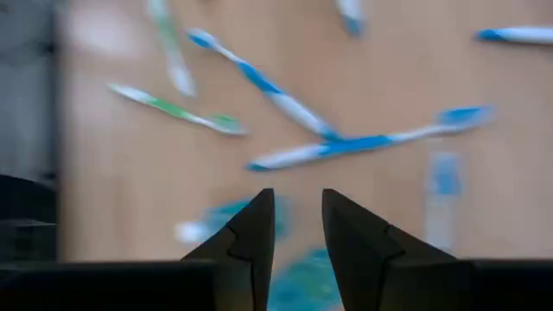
left or right of the gripper, the green toothbrush?
left

From the tips of the fingers, how far forward along the approach axis is the green toothbrush?
about 7.0 inches

